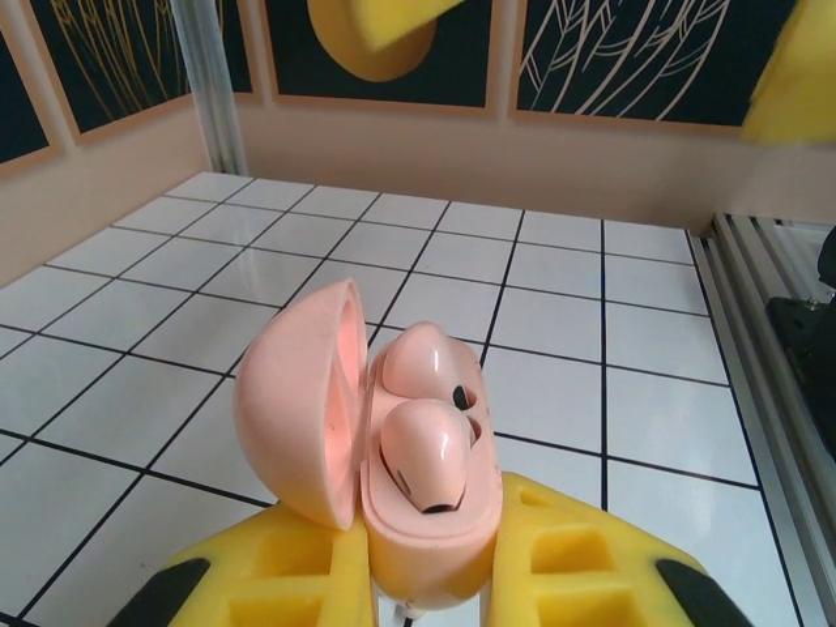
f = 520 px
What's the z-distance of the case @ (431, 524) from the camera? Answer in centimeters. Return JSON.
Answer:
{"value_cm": 6.8}
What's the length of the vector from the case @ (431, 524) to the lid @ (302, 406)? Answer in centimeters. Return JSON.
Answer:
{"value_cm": 2.3}
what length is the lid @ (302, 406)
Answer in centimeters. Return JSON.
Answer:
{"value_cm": 3.2}
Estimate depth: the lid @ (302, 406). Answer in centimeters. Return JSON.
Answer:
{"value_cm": 6.6}
